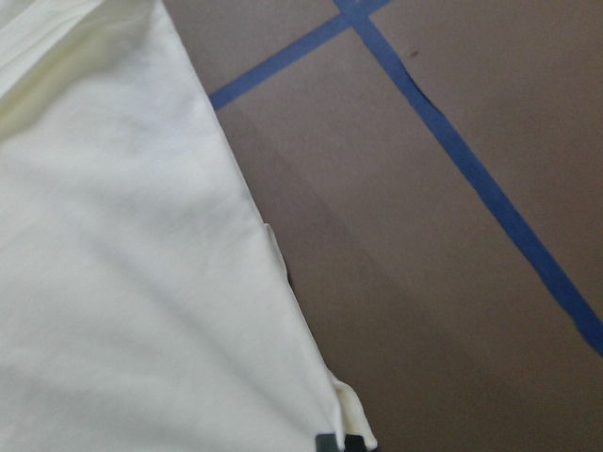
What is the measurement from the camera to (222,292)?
20.0 centimetres

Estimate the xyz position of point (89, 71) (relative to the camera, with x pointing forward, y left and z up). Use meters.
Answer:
(0.238, 0.116, 0.084)

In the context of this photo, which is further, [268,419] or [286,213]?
[286,213]

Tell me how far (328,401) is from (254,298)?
2.15 inches

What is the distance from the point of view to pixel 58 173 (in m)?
0.22

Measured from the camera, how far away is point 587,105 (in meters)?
0.20

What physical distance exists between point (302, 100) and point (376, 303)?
107 mm

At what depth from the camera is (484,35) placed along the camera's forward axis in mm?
213

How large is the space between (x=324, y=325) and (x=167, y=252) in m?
0.08

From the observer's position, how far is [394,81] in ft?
0.71

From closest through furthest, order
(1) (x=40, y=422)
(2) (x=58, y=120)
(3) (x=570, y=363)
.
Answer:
(3) (x=570, y=363) < (1) (x=40, y=422) < (2) (x=58, y=120)

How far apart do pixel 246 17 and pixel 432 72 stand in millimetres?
104

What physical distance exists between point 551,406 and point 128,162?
0.721 feet

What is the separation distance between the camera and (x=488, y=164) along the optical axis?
0.657 feet

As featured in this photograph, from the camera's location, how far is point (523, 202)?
0.638 feet

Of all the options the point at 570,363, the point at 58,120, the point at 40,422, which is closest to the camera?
the point at 570,363

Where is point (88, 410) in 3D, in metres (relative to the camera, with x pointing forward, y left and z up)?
(0.201, 0.099, -0.086)

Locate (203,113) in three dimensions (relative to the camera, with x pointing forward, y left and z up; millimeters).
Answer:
(224, 51, 57)

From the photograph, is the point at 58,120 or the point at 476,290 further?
the point at 58,120

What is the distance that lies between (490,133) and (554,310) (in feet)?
0.27

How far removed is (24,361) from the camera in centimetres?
21.0

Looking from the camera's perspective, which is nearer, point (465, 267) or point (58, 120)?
point (465, 267)

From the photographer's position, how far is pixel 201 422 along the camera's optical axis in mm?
190
